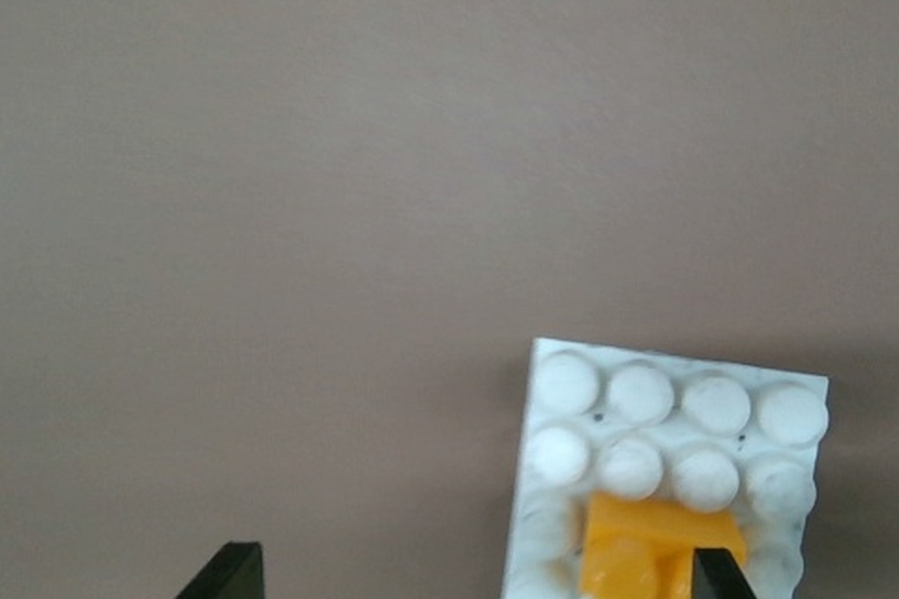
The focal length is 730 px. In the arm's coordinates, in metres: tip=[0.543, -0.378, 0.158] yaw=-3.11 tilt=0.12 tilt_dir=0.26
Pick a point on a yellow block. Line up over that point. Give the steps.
Yellow block: at (658, 547)
Spot straight below the gripper: (542, 394)
Error right in the picture ≈ 0.047 m
Error up in the picture ≈ -0.055 m
Picture right, in the arm's axes = (cos(yaw), sin(yaw)) = (cos(-3.11), sin(-3.11)) = (-1.000, -0.032)
Picture up, in the arm's axes = (-sin(yaw), cos(yaw)) = (0.032, -1.000)
Move = error right × picture right + error up × picture up = 0.047 × (-1.000, -0.032) + (-0.055) × (0.032, -1.000) = (-0.049, 0.053) m
Target = tip + move = (0.543, -0.378) + (-0.049, 0.053) = (0.494, -0.325) m
Distance to move = √((-0.049)² + 0.053²) = 0.072 m
Lined up already (within 0.02 m)? 0.072 ≥ 0.02, so no
